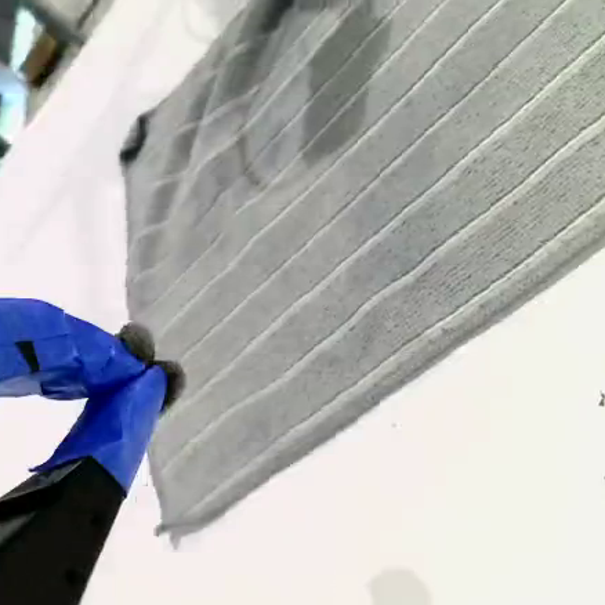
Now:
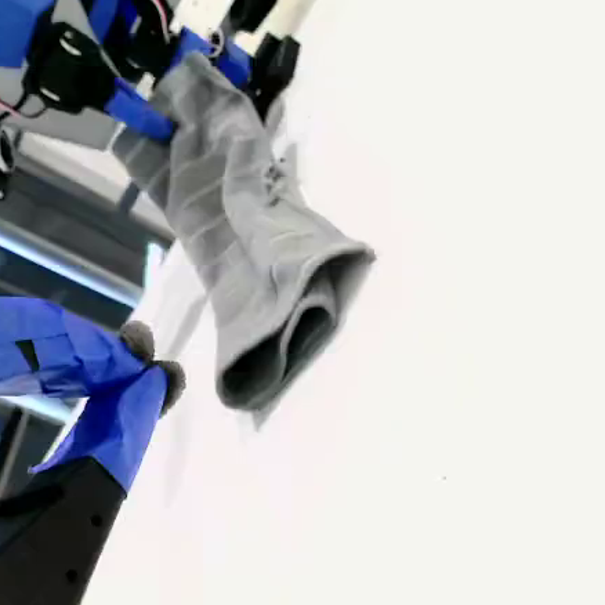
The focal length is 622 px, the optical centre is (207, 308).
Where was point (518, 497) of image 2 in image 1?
[437, 430]
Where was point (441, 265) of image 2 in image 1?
[384, 176]
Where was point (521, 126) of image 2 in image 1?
[488, 34]
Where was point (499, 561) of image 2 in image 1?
[413, 481]
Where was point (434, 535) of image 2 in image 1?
[354, 445]
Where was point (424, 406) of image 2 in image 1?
[355, 324]
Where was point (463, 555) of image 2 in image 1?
[380, 469]
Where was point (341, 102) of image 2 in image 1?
out of view
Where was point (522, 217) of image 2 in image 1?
[476, 146]
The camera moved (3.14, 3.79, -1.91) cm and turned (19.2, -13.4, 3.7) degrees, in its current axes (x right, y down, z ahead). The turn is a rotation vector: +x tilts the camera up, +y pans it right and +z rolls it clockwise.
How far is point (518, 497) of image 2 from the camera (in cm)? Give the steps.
Same point in image 1: (437, 430)
Lens distortion: small
Corrected for the turn = (437, 430) rotated by (-19.2, 13.4, -3.7) degrees = (692, 683)
Shift in y = 683 − 497 = 186 px
Pixels from centre = 683 − 308 = 375 px
Depth = (focal length × move down − pixels from centre × move ahead) / shift = (622 × 3.79 − 375 × (-1.91)) / 186 = (2357.38 − (-716.25)) / 186 = 3073.63 / 186 = 16.5 cm
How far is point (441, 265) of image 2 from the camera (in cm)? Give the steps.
Same point in image 1: (384, 176)
Lens distortion: small
Corrected for the turn = (384, 176) rotated by (-19.2, 13.4, -3.7) degrees = (549, 368)
Shift in x = 549 − 441 = 108 px
Pixels from centre = 549 − 207 = 342 px
Depth = (focal length × move right − pixels from centre × move ahead) / shift = (622 × 3.14 − 342 × (-1.91)) / 108 = (1953.08 − (-653.22)) / 108 = 2606.3 / 108 = 24.1 cm
